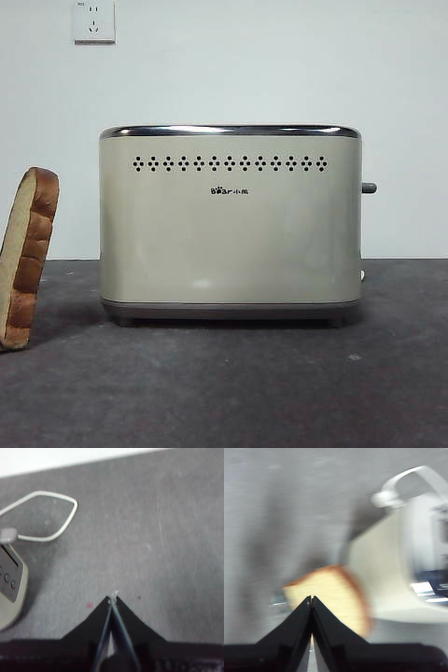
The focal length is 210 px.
- how far away is the bread @ [332, 595] from the camera in this shot
Report lengths in cm.
- 26.4 cm.
- For alignment with the toaster @ [392, 574], what lateral step should the arm take (cm)?
- Right 9.6 cm.
- how far do the fingers have to go forward to get to the toaster @ [392, 574]
Report lengths in cm.
- 11.7 cm.
- how much do we shift the wrist sideways to center the fingers on the bread @ [332, 595]
Report lengths in cm.
- Right 2.6 cm.
